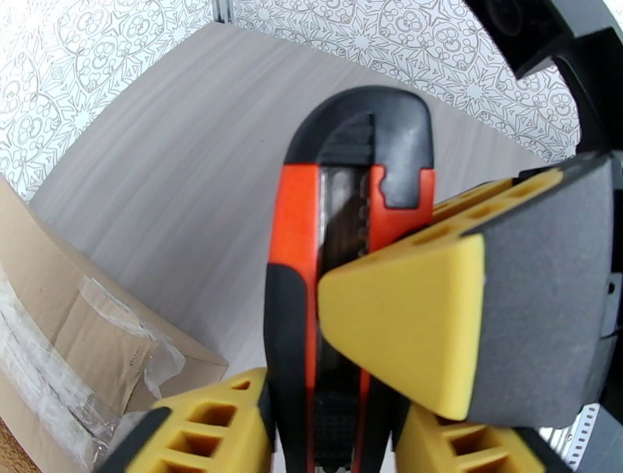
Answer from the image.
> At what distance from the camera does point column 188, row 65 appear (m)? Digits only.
0.44
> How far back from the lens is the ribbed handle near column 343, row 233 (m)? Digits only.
0.08
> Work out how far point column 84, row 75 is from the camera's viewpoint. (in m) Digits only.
0.34
